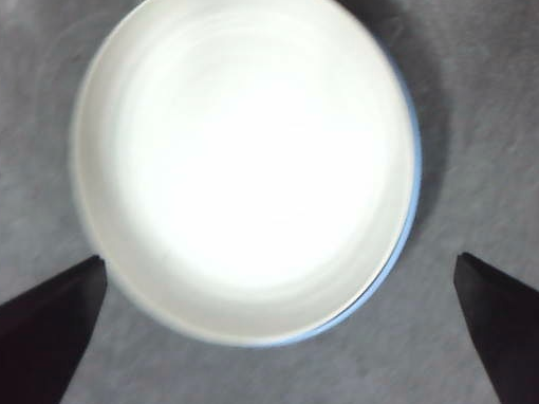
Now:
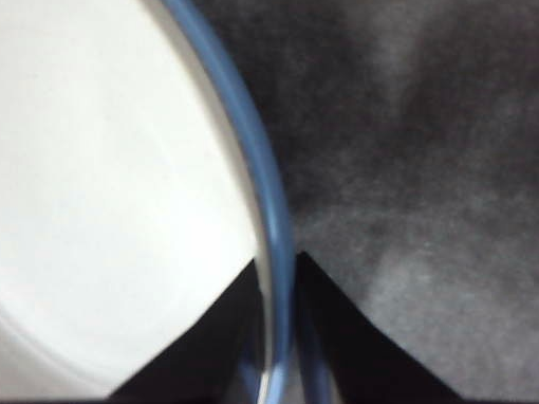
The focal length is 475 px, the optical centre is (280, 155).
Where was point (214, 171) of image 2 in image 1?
[168, 54]
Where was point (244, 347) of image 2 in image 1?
on the gripper
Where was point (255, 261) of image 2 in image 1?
moved
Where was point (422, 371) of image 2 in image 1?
on the gripper
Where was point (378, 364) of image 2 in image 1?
on the gripper
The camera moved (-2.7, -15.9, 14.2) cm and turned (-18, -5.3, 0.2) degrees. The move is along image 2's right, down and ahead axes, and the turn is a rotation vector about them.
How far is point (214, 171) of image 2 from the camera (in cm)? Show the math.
In image 1: (168, 54)
Lens distortion: small
With the camera's turn undone = (168, 54) rotated by (18, 5.3, -0.2) degrees = (202, -115)
Parallax in y = -115 - 171 = -286 px
Pixels from centre = -115 - 155 = -270 px
Depth = (focal length × move down - pixels from centre × move ahead) / parallax = (475 × (-15.9) - (-270) × 14.2) / (-286) = (-7552.5 - (-3834)) / (-286) = -3718.5 / (-286) = 13.0 cm
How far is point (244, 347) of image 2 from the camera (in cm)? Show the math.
In image 1: it moves with the camera, so can't triangulate
Depth by eye ≈ 8.3 cm
